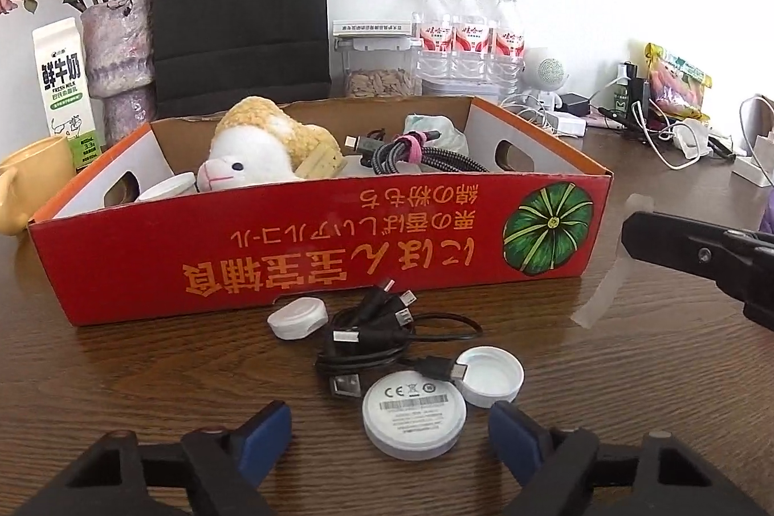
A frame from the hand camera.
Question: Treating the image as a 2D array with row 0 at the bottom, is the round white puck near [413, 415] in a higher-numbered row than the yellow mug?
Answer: no

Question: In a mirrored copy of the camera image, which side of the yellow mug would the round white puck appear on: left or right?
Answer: left

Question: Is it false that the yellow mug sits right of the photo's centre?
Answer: yes

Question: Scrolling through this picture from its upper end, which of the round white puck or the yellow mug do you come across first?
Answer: the yellow mug

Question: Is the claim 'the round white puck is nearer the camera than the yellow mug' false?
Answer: no

